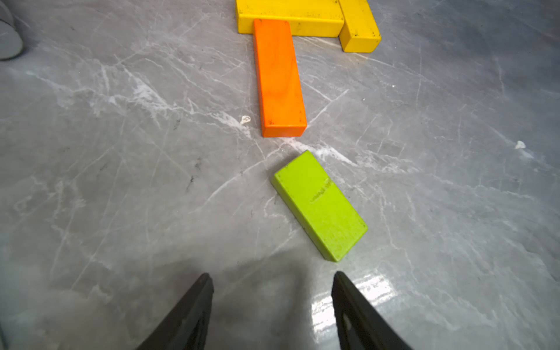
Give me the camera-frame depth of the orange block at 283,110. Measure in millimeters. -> Its depth is about 130 mm.
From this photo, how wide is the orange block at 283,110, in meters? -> Roughly 0.030 m.
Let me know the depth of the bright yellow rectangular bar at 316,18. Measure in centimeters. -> 16.2 cm.
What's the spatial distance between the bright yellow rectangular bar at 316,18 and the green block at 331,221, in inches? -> Roughly 6.0 in in a straight line.
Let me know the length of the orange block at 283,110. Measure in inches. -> Maybe 3.6 in.
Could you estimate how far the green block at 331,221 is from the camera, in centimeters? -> About 11.4 cm from the camera.
